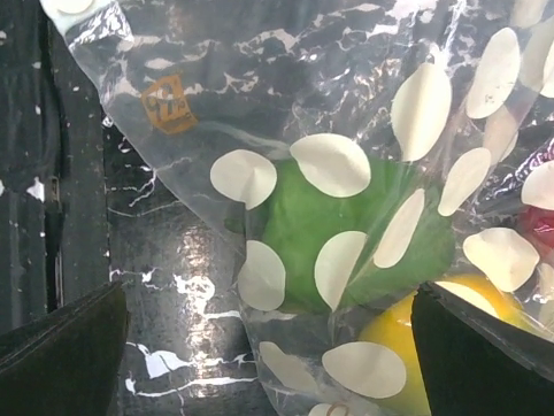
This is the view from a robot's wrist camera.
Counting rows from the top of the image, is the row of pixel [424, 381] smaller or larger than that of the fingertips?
larger
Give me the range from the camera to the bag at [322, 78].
approximately 16.2 cm
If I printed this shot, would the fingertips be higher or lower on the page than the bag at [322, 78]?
lower
